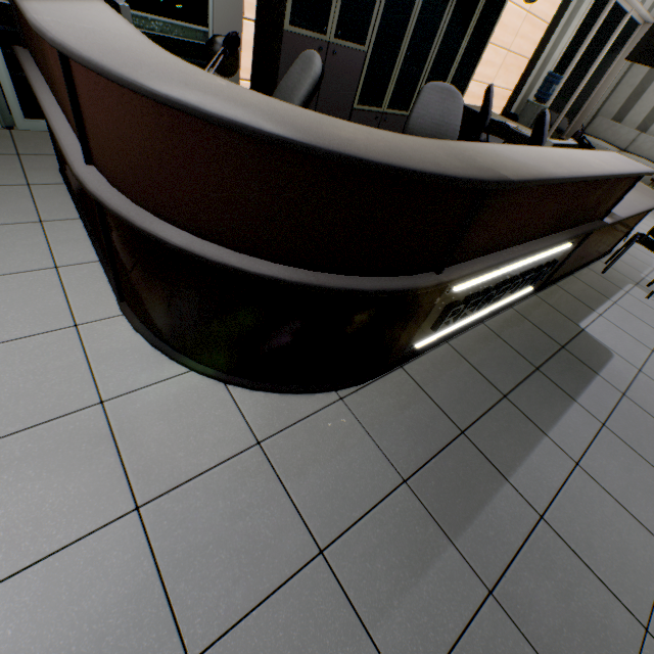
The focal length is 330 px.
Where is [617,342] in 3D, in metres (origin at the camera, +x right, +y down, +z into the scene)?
(2.62, 0.14, 2.94)

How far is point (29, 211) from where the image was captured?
2.17m

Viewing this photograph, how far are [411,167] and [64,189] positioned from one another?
272 centimetres

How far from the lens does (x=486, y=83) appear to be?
5895 millimetres

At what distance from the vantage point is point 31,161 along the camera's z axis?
2.56 metres

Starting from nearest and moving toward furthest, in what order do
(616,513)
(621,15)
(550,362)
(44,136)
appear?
(616,513) → (550,362) → (44,136) → (621,15)

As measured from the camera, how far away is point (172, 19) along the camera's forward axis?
2.96 meters

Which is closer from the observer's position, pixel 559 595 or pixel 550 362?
pixel 559 595

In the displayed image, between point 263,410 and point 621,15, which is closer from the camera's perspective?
point 263,410

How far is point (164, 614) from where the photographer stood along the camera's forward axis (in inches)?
40.8

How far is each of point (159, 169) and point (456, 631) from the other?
1902 mm

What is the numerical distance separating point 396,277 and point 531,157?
86 centimetres

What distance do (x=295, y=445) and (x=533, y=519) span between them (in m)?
1.20

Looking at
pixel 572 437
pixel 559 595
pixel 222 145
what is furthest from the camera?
pixel 572 437

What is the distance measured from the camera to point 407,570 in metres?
1.29

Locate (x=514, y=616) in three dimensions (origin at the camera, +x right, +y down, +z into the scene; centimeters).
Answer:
(73, 113, 128)

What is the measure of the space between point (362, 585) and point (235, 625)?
458 millimetres

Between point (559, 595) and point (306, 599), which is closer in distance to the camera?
point (306, 599)

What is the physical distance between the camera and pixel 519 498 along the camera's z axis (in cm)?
163

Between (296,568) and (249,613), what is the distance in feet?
0.65

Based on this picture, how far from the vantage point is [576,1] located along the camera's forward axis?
19.1 feet

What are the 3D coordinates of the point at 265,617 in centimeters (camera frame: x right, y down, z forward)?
(-21, 97, 109)

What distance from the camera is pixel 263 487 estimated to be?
4.48 ft
